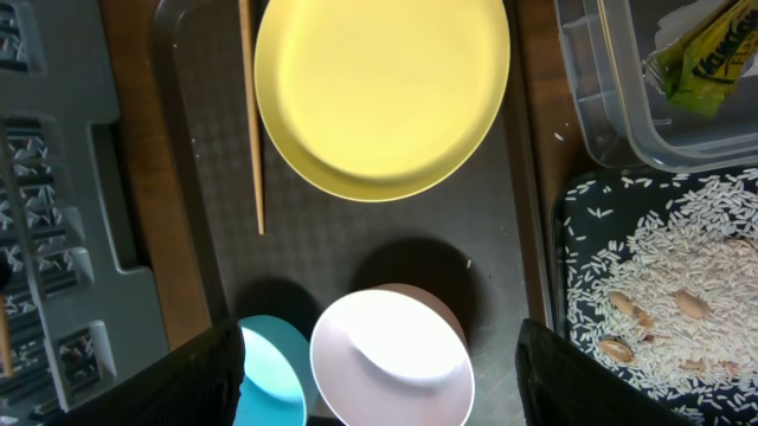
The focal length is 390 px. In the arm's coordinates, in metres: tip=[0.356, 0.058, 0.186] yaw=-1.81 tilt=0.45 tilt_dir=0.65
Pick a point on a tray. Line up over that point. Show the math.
Tray: pixel (432, 240)
Where the gripper would land: (471, 222)
Error right in the image ≈ -0.027 m
Error up in the image ≈ -0.015 m
Image right, in the arm's axes = (cos(yaw), sin(yaw)) = (cos(-1.81), sin(-1.81)) = (-0.237, -0.972)
Image up, in the arm's axes = (-sin(yaw), cos(yaw)) = (0.972, -0.237)
Move = error right × image right + error up × image up = -0.027 × (-0.237, -0.972) + (-0.015) × (0.972, -0.237) = (-0.008, 0.030) m
New position = tip + move = (0.356, 0.058) + (-0.008, 0.030) = (0.348, 0.088) m
Length of the move = √((-0.008)² + 0.030²) = 0.031 m
Already lined up (within 0.02 m)? 0.031 ≥ 0.02, so no
